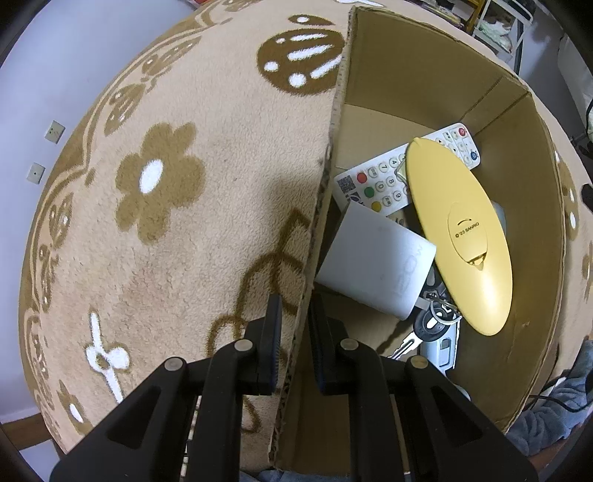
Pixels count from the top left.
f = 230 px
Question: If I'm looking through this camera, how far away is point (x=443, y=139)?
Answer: Looks like 5.7 inches.

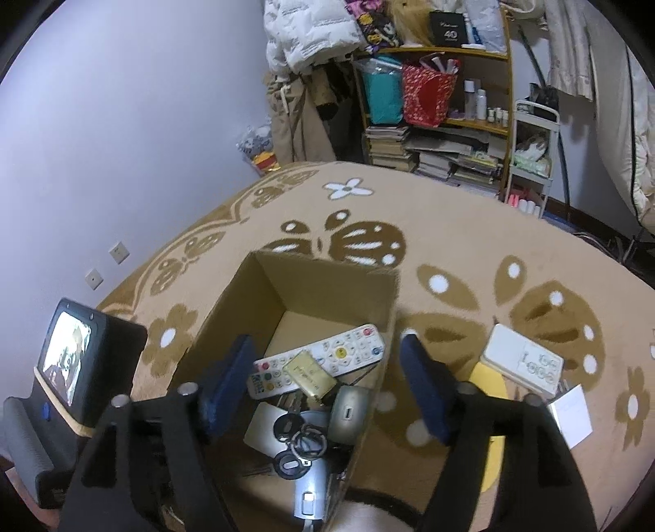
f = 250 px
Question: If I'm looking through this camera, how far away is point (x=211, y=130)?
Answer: Looks like 41.8 inches.

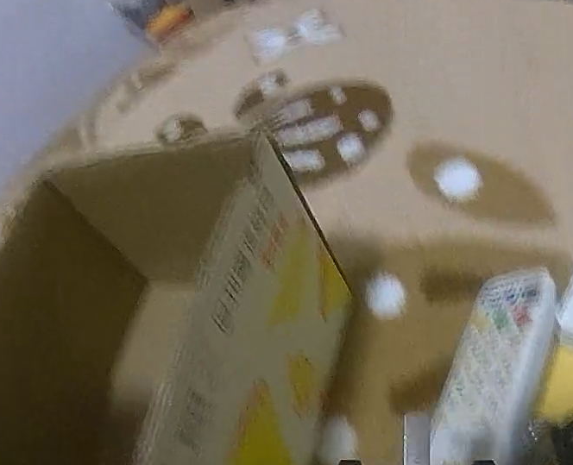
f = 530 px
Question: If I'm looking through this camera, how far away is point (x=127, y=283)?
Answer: Looks like 12.2 inches.

